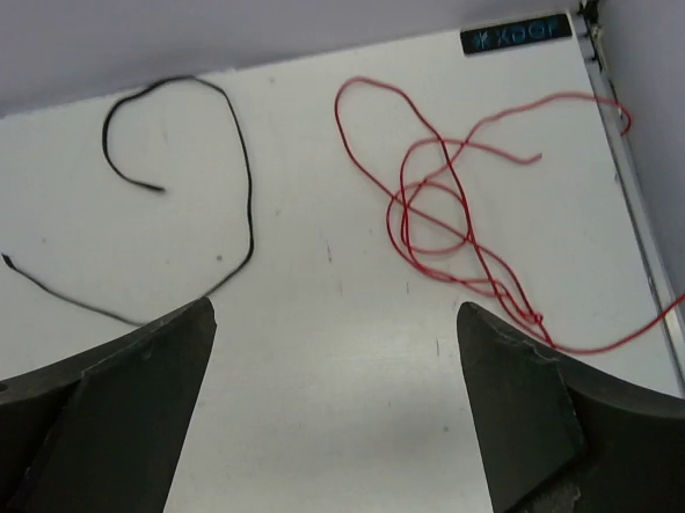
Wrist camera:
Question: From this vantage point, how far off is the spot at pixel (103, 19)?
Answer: ~44.5 cm.

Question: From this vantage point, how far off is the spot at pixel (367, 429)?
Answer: ~39.4 cm.

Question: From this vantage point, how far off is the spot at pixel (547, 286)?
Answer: ~40.0 cm.

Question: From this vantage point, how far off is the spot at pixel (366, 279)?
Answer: ~42.9 cm.

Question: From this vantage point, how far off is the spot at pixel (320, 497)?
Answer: ~38.6 cm.

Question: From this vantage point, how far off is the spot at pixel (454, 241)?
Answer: ~42.5 cm.

